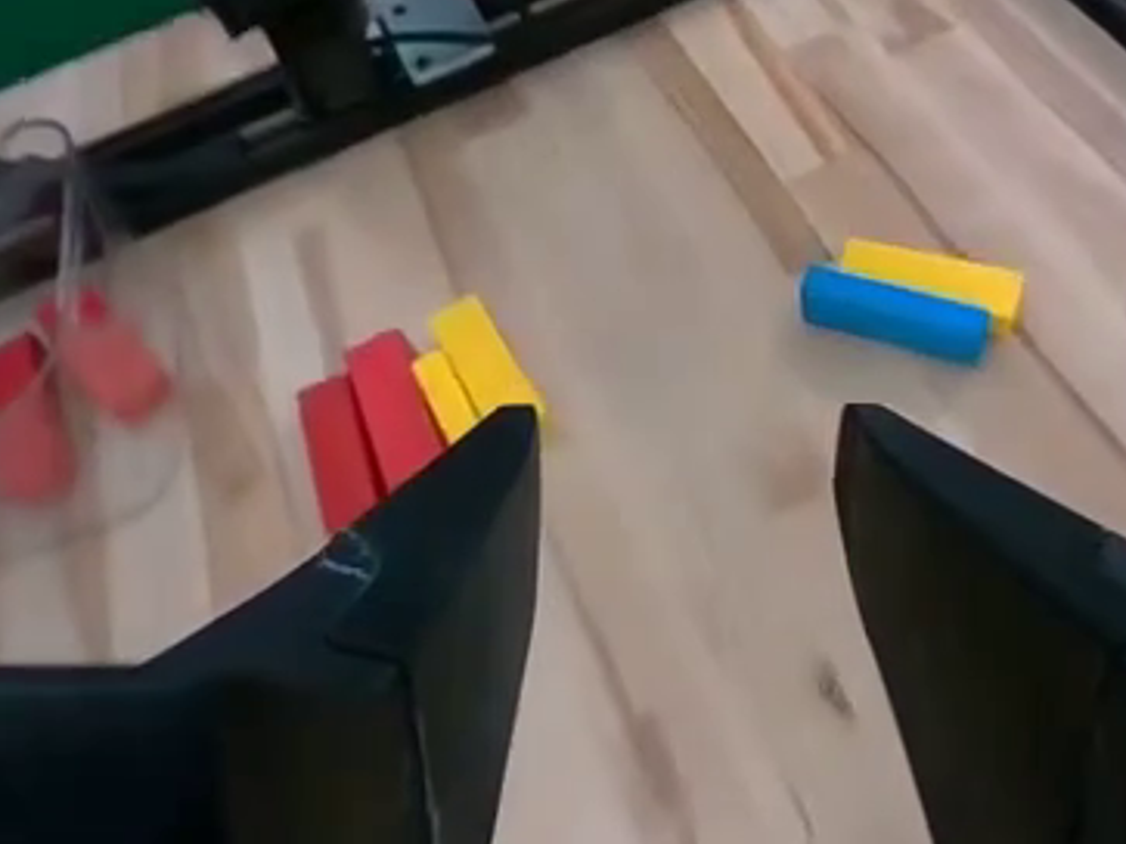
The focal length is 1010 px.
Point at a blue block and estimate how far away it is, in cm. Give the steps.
Pixel: (873, 308)
Opposite edges: (803, 290), (986, 339)
Size in the image = √((986 − 803)² + (339 − 290)²) = 189 px
Physical size ≈ 7.5 cm
Depth = focal length × physical size ÷ size in the image = 1010 × 7.5 ÷ 189 = 40.1 cm
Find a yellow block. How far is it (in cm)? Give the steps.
Pixel: (969, 280)
Opposite edges: (840, 261), (1018, 305)
Size in the image = √((1018 − 840)² + (305 − 261)²) = 183 px
Physical size ≈ 7.4 cm
Depth = focal length × physical size ÷ size in the image = 1010 × 7.4 ÷ 183 = 40.8 cm
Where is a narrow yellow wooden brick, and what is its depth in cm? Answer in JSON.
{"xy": [438, 380], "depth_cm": 43.6}
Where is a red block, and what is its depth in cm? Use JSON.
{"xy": [404, 432], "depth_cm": 43.2}
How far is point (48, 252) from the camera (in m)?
0.55
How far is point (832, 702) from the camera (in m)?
0.35
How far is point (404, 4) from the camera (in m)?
0.57
